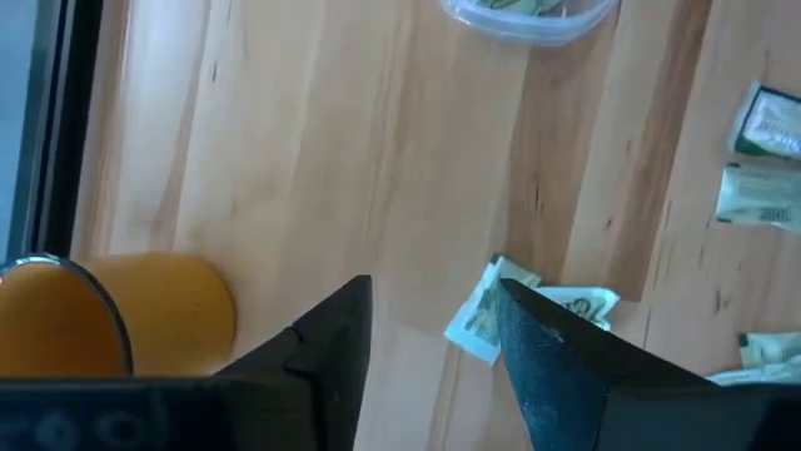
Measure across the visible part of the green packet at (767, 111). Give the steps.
Real size ≈ 3.6 cm
Endpoints: (764, 155), (769, 87)
Size in pixels = √((769 - 764)² + (155 - 87)²) = 68 px
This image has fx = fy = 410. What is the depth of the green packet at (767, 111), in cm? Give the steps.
Distance from the camera = focal length × real size / size in pixels = 410 × 3.6 / 68 = 21.7 cm
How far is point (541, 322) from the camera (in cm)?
8.0
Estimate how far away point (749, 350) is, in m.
0.215
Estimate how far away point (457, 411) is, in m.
0.254
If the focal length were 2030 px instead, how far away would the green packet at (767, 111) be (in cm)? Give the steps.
Distance from the camera = focal length × real size / size in pixels = 2030 × 3.6 / 68 = 107.5 cm
